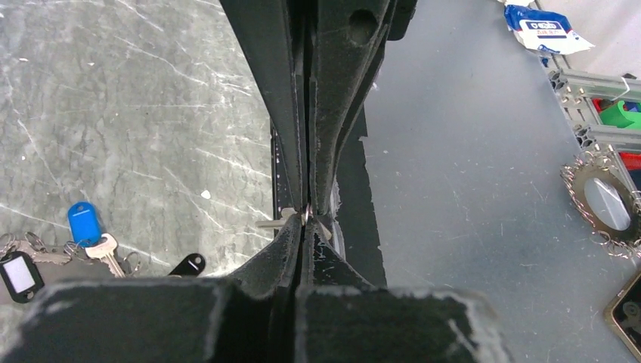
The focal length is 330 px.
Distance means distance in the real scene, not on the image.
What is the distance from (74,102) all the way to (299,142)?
37.3 centimetres

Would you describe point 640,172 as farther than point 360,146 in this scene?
Yes

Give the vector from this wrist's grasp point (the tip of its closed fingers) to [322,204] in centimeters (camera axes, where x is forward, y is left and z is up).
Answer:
(-1.7, -0.7, 0.9)

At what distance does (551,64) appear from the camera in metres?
0.613

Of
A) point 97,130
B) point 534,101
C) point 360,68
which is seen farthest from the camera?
point 534,101

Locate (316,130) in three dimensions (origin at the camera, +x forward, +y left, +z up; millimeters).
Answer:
(108, 1, 18)

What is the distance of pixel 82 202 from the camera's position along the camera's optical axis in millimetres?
320

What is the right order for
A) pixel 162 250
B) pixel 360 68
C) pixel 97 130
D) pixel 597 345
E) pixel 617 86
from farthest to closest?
pixel 617 86, pixel 597 345, pixel 97 130, pixel 162 250, pixel 360 68

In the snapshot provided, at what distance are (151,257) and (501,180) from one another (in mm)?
451

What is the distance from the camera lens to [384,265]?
0.365 m

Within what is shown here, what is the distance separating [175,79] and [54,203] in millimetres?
192

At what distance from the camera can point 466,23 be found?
0.594 meters

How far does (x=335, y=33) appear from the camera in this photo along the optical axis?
0.284 feet

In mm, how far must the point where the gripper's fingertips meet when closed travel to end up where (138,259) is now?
240

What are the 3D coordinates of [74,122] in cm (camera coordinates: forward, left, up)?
(35.2, 26.7, 6.6)

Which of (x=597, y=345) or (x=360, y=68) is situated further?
(x=597, y=345)

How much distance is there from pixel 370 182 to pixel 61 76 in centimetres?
38.0

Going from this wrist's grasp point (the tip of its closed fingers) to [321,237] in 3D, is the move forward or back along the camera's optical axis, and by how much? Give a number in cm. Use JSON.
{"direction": "back", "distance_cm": 3.3}

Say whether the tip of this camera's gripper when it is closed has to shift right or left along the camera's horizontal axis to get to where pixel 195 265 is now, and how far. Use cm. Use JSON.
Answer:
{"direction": "left", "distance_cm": 11.6}

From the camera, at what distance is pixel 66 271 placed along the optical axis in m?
0.295

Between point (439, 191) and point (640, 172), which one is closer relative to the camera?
point (439, 191)

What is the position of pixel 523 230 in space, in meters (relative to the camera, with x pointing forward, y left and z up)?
(0.433, -0.272, -0.062)

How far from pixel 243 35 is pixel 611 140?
67.8cm

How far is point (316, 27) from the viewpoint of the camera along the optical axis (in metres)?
0.092

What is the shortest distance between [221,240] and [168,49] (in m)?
0.264

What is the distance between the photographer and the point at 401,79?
0.493m

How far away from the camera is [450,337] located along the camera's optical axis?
31 millimetres
